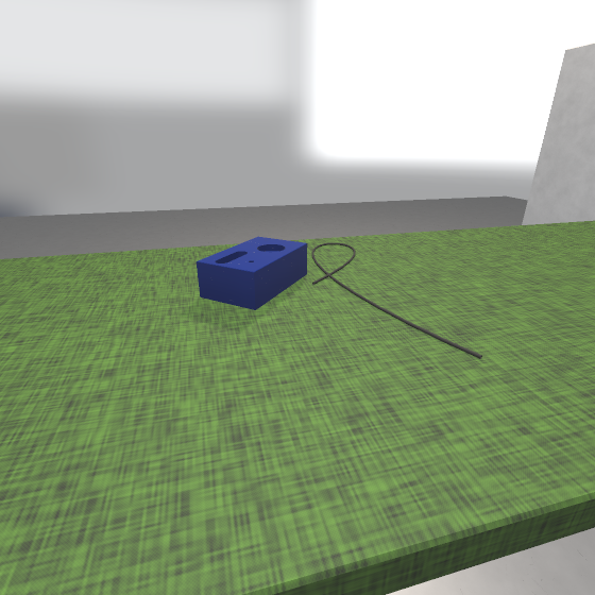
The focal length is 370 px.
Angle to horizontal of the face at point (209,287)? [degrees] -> 90
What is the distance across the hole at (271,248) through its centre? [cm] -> 3.4
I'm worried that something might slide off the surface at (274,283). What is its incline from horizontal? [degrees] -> 90
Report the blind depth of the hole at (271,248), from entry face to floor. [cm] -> 0.8
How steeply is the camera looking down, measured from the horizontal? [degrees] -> 24
